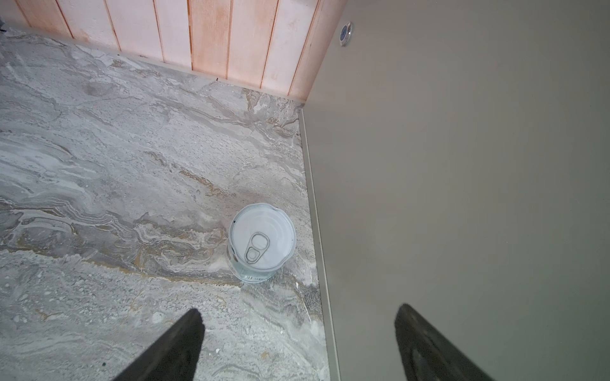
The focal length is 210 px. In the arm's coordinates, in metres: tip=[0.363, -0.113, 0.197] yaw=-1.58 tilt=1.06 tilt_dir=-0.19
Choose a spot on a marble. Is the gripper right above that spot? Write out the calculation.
Marble: pixel (140, 150)
Spot straight below the gripper: (244, 334)
Offset right in the image ≈ -0.171 m
Offset up in the image ≈ 0.206 m
Image right, in the arm's axes = (cos(yaw), sin(yaw)) = (cos(-1.58), sin(-1.58)) = (-0.009, -1.000)
Image up, in the arm's axes = (-sin(yaw), cos(yaw)) = (1.000, -0.009)
Move = offset right × image right + offset up × image up = -0.171 × (-0.009, -1.000) + 0.206 × (1.000, -0.009) = (0.208, 0.169) m
Goal = tip + move = (0.363, -0.113) + (0.208, 0.169) = (0.571, 0.056) m
Distance to move = √(0.208² + 0.169²) = 0.268 m
Lined up (within 0.02 m)? 0.268 ≥ 0.02, so no
